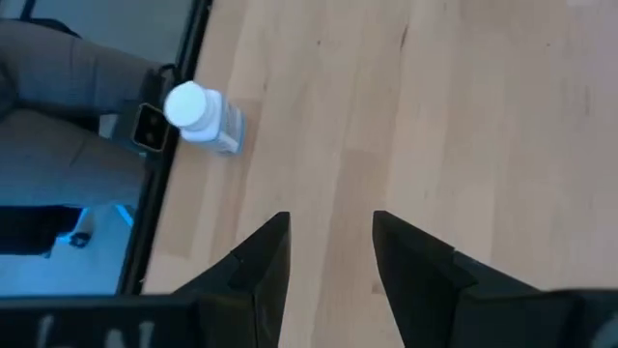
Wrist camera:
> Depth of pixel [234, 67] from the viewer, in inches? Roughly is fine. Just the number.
14
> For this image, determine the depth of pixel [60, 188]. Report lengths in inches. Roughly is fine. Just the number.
24
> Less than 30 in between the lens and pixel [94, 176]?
Yes.
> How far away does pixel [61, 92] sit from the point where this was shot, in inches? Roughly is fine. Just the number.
24
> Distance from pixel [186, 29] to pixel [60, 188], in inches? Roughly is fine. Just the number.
17
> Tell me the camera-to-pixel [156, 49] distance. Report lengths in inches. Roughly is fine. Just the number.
47
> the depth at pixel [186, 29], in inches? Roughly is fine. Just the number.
15
